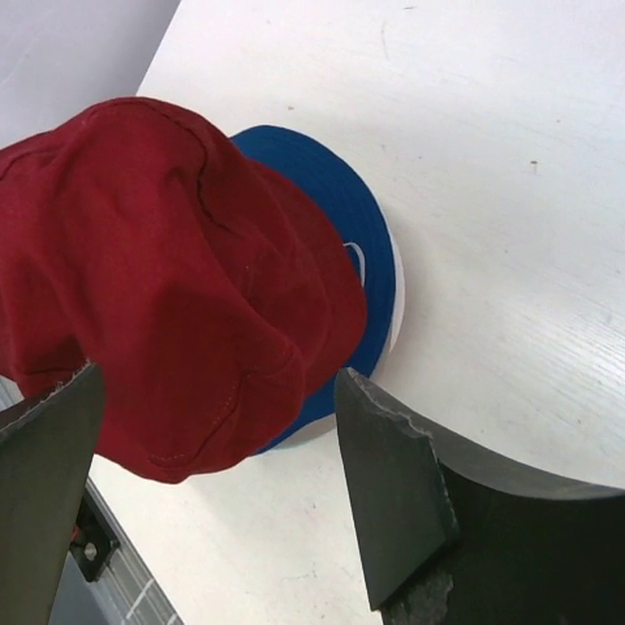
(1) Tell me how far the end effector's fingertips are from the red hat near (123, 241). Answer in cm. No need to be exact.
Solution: ~7 cm
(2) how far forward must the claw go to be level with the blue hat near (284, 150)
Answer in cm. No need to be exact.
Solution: ~23 cm
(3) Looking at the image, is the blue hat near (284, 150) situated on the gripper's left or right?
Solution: right
